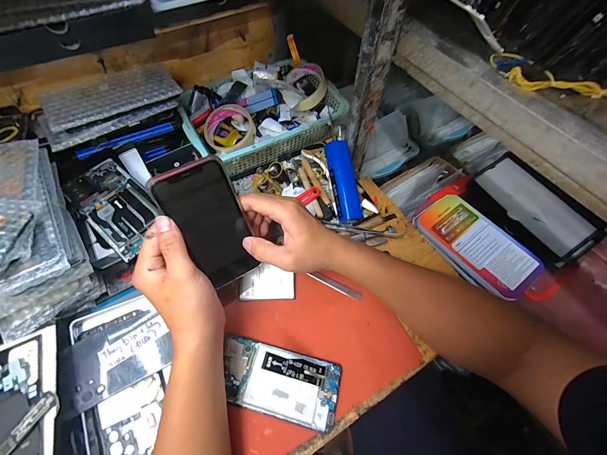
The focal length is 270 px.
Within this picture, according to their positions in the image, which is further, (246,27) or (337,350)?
(246,27)

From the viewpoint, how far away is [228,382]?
31.8cm

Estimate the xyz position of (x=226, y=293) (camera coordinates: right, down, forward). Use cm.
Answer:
(-10.6, 9.1, 37.1)

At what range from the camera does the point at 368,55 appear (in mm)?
313

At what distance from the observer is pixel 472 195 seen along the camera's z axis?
1.533ft

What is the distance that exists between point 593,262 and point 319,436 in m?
0.49

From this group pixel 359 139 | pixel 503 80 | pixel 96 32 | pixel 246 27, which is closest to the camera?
pixel 503 80

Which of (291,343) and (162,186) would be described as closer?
(162,186)

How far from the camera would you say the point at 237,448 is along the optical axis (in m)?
0.30

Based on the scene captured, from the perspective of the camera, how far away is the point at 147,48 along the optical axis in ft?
1.35

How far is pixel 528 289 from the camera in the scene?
40.1 cm

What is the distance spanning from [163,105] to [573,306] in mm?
669

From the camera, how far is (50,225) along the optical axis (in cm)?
29.0

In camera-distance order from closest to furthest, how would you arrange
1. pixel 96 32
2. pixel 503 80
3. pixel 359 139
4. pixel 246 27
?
pixel 503 80
pixel 96 32
pixel 359 139
pixel 246 27

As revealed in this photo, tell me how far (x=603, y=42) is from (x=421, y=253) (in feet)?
0.92

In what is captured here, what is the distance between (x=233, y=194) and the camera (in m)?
0.30

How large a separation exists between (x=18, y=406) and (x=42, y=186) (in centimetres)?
23.2

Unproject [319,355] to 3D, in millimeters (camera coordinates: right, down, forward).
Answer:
(20, 160, 336)

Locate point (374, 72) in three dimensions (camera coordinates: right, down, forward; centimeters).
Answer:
(8.6, -18.6, 32.3)

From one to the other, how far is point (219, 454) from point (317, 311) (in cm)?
18.0

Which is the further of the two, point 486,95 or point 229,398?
point 229,398

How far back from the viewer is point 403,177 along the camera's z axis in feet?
1.97

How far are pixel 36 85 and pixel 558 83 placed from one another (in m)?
0.62
